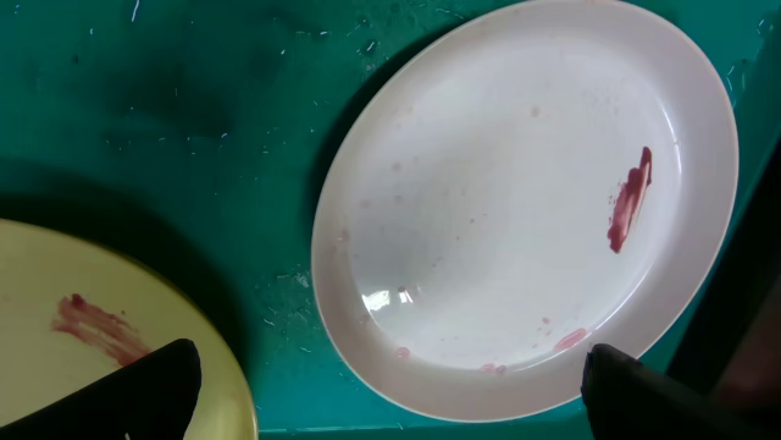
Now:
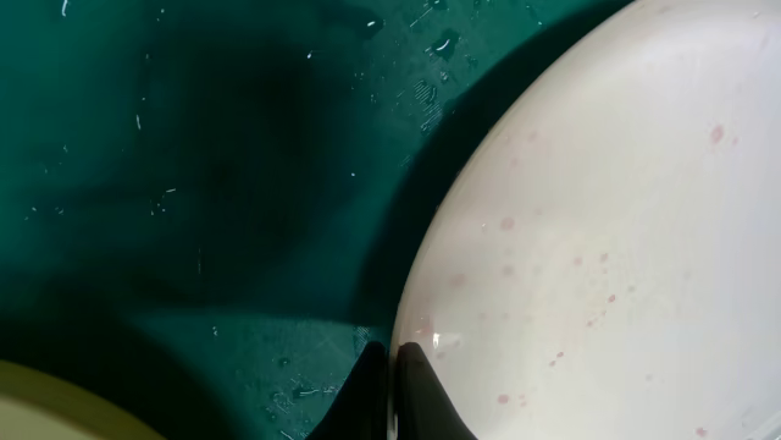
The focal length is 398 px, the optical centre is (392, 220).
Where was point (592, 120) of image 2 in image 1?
[464, 99]
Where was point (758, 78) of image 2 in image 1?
[574, 76]
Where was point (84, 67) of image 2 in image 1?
[142, 55]
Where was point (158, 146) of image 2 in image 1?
[186, 105]
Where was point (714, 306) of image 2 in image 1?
[557, 229]
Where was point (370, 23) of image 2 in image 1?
[322, 33]
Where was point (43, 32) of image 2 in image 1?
[119, 33]
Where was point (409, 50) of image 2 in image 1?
[346, 50]
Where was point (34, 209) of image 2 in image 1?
[108, 143]
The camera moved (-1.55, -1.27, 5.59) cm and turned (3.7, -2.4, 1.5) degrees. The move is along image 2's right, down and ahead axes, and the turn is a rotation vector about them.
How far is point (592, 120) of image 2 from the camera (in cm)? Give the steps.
In image 1: (464, 99)
Lens distortion: small
Without the rotation = (464, 99) rotated by (-3.7, 2.4, -1.5) degrees = (477, 124)
Shift in x = 477 - 592 = -115 px
Pixels from centre = 477 - 392 = 85 px
Depth = (focal length * move right - pixels from centre * move ahead) / shift = (398 * (-1.55) - 85 * 5.59) / (-115) = (-616.9 - 475.15) / (-115) = -1092.05 / (-115) = 9.5 cm
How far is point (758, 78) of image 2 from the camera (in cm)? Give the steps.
In image 1: (574, 76)
Lens distortion: small
Without the rotation = (574, 76) rotated by (-3.7, 2.4, -1.5) degrees = (587, 97)
Shift in x = 587 - 758 = -171 px
Pixels from centre = 587 - 392 = 195 px
Depth = (focal length * move right - pixels from centre * move ahead) / shift = (398 * (-1.55) - 195 * 5.59) / (-171) = (-616.9 - 1090.05) / (-171) = -1706.95 / (-171) = 10.0 cm
